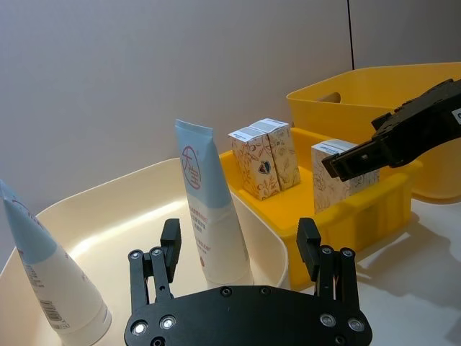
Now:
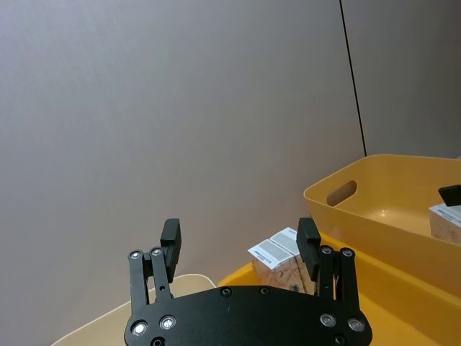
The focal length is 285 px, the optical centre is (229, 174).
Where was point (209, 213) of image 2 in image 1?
[196, 104]
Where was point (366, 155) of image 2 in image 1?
[353, 69]
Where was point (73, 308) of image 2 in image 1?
[73, 176]
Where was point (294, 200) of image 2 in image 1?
[278, 104]
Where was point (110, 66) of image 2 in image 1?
out of view
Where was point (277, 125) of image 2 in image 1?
[264, 25]
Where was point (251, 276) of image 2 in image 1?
[230, 160]
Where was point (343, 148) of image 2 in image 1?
[330, 59]
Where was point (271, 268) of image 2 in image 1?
[245, 141]
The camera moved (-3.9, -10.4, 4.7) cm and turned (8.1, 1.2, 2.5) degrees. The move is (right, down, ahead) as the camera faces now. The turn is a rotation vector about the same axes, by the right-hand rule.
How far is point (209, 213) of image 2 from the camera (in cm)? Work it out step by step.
In image 1: (196, 104)
Lens distortion: small
With the camera's turn undone = (196, 104) rotated by (-8.1, -1.2, -2.5) degrees = (189, 147)
Parallax in y = 147 - 213 = -66 px
Pixels from centre = 147 - 174 = -27 px
Depth = (focal length · move down - pixels from centre · move ahead) / parallax = (285 · (-10.4) - (-27) · 4.7) / (-66) = (-2964 - (-126.9)) / (-66) = -2837.1 / (-66) = 43.0 cm
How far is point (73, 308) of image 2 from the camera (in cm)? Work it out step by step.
In image 1: (73, 176)
Lens distortion: small
With the camera's turn undone = (73, 176) rotated by (-8.1, -1.2, -2.5) degrees = (64, 224)
Parallax in y = 224 - 308 = -84 px
Pixels from centre = 224 - 174 = 50 px
Depth = (focal length · move down - pixels from centre · move ahead) / parallax = (285 · (-10.4) - 50 · 4.7) / (-84) = (-2964 - 235) / (-84) = -3199 / (-84) = 38.1 cm
